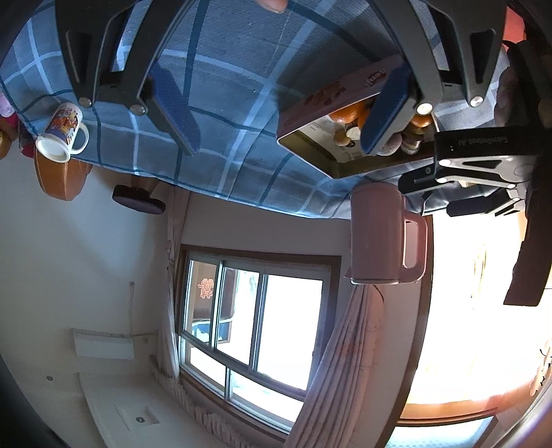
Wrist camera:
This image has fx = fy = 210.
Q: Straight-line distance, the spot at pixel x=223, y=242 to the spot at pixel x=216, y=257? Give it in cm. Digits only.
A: 19.3
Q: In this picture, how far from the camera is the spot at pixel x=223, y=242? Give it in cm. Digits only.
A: 187.4
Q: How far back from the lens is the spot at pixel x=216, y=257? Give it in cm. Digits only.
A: 193.5
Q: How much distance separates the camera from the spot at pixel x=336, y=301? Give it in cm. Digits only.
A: 113.7
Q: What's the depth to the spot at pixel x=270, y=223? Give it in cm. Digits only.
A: 161.0
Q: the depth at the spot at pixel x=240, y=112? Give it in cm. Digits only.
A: 28.0
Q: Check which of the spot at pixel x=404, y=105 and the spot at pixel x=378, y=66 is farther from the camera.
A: spot at pixel x=378, y=66
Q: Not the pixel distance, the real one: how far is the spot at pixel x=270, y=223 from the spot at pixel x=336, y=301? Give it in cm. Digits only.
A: 76.4
